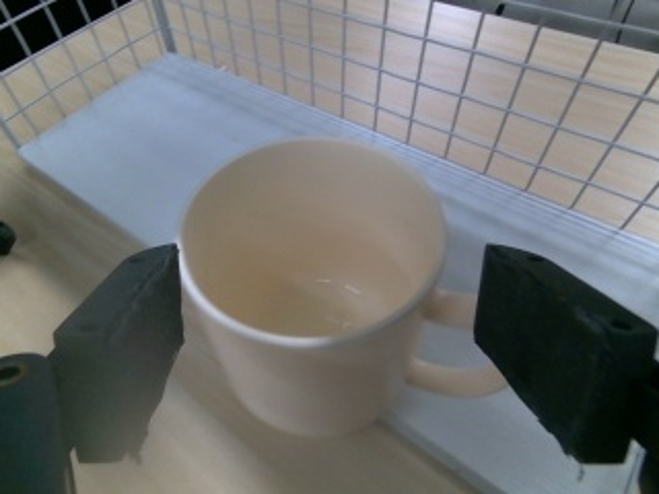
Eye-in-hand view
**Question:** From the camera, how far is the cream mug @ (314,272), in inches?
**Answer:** about 8.2 inches

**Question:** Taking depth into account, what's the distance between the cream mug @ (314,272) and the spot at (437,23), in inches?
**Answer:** about 12.3 inches

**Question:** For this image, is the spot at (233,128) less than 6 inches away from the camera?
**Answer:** no

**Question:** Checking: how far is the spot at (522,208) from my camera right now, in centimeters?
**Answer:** about 25.9 centimeters

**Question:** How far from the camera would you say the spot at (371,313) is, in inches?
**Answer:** about 8.2 inches

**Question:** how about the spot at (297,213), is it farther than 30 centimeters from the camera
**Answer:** no

